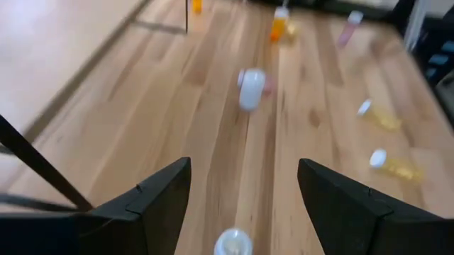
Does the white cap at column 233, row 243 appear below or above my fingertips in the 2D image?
Below.
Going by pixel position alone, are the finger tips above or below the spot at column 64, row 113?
Below.
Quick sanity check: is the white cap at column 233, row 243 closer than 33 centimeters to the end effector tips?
Yes.
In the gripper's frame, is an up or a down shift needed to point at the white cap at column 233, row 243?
Down.
